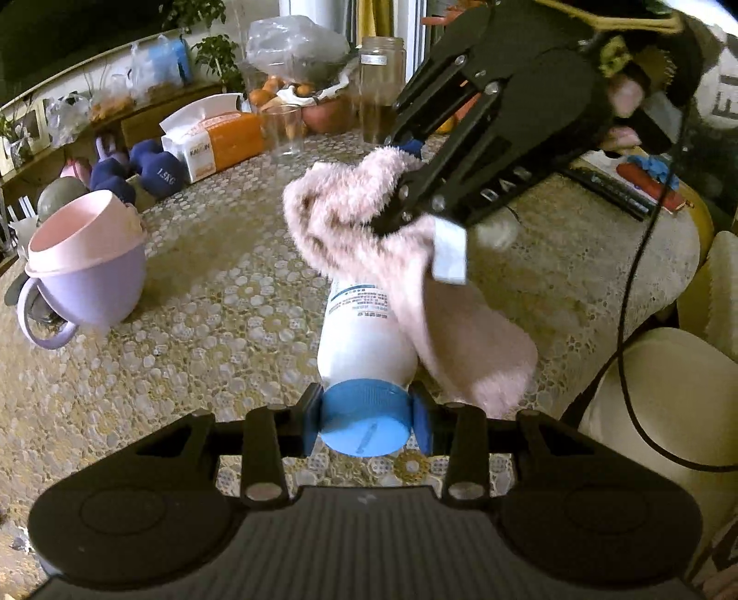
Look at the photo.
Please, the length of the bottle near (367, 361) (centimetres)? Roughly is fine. Around 8 centimetres, longest side.
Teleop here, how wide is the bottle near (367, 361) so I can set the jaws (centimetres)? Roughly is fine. Approximately 4 centimetres.
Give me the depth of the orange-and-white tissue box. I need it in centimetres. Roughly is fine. 39 centimetres from the camera.
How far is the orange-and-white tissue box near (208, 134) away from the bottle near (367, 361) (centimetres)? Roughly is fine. Somewhere around 42 centimetres.
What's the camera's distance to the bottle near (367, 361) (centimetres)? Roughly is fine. 15 centimetres or so.
